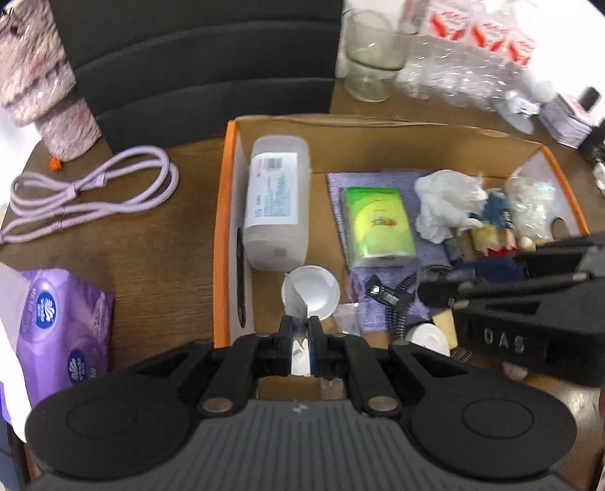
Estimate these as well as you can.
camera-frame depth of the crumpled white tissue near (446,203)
22.0 cm
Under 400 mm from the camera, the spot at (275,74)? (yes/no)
yes
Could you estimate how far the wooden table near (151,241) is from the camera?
22.9 cm
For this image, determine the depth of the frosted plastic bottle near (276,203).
17.0 cm
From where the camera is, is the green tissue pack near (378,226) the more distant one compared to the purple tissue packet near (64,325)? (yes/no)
yes
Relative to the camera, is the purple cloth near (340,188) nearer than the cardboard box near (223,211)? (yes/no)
no
